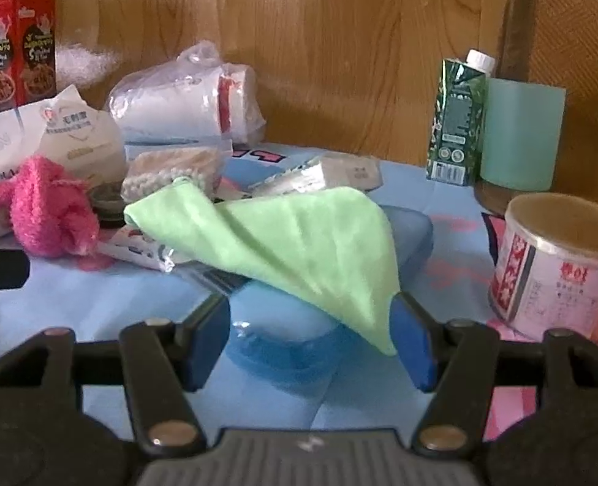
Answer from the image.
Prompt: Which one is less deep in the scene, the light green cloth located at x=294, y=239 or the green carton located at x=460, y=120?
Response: The light green cloth.

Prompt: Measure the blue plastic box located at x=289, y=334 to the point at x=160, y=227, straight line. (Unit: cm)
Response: Approximately 7.4cm.

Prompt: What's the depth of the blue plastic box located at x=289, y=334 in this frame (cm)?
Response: Approximately 16.5cm.

